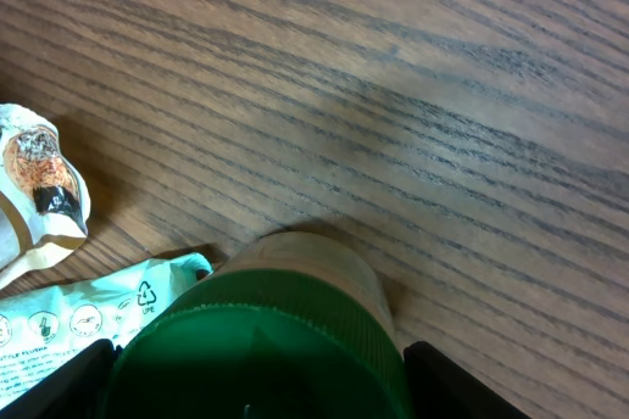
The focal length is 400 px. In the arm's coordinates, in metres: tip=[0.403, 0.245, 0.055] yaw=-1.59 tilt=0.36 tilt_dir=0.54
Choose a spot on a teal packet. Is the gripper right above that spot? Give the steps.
Teal packet: pixel (16, 335)
Where the gripper would land: (271, 362)
Gap right in the picture ~ -0.113 m
Gap up in the picture ~ -0.021 m (measured in the arm's xy plane; from this camera angle, the point appears above the landing spot)
Picture right, in the arm's axes = (cos(yaw), sin(yaw)) = (cos(-1.59), sin(-1.59)) = (-0.019, -1.000)
Picture up, in the arm's axes = (-sin(yaw), cos(yaw)) = (1.000, -0.019)
Move = gap right * picture right + gap up * picture up = -0.113 * (-0.019, -1.000) + (-0.021) * (1.000, -0.019) = (-0.019, 0.113) m
Target = tip + move = (0.403, 0.245) + (-0.019, 0.113) = (0.384, 0.358) m
Length of the move = sqrt((-0.019)**2 + 0.113**2) = 0.115 m
Lined up (within 0.02 m)? 0.115 >= 0.02, so no
